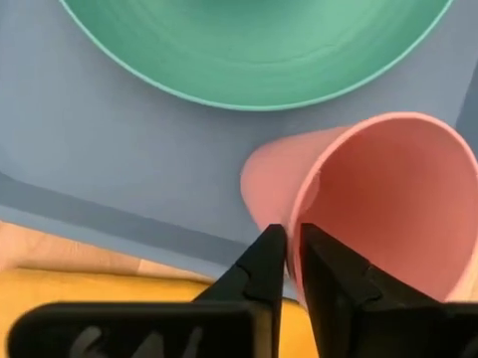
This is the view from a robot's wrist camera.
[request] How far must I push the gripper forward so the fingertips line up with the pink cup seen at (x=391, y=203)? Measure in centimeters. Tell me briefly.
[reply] About 4.3 centimetres.
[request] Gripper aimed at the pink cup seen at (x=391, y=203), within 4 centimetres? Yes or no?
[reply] no
